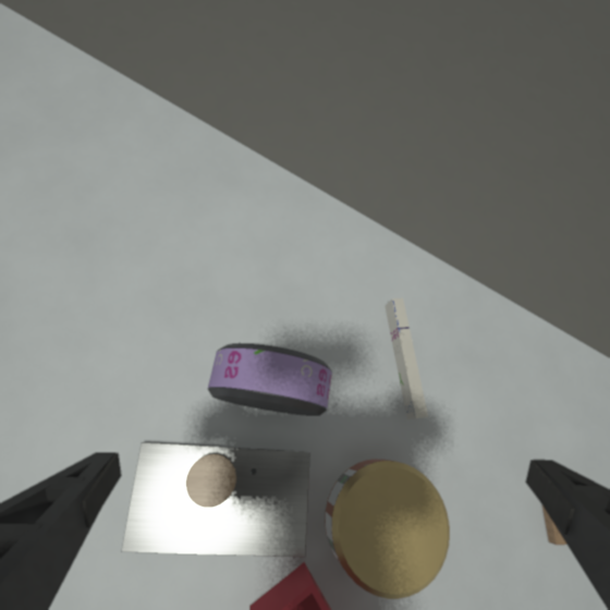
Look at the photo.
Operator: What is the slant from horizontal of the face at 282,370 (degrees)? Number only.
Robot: 6
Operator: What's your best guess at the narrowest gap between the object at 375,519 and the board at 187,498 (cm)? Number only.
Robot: 1.4
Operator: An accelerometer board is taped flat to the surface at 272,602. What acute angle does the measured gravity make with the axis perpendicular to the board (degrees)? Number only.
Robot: 90
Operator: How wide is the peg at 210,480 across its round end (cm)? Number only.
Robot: 3.5
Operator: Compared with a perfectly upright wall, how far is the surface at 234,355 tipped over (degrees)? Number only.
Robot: 50
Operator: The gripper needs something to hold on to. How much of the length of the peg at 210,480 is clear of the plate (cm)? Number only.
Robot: 0.8
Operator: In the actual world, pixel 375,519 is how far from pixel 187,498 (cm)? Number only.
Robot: 13.3
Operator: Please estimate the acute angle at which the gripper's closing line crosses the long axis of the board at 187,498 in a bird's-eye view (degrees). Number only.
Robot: 2
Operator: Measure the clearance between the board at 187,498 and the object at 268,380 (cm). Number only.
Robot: 2.7
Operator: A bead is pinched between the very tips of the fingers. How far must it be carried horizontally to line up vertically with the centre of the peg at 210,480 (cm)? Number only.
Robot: 5.1
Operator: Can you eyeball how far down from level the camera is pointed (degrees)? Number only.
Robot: 70
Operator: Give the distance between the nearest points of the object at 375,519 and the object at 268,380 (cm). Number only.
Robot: 4.8
